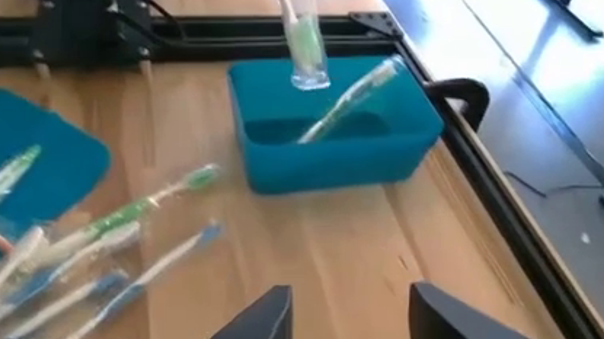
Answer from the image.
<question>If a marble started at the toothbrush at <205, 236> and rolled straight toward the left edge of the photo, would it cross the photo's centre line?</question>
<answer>no</answer>
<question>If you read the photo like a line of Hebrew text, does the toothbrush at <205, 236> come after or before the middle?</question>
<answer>after</answer>
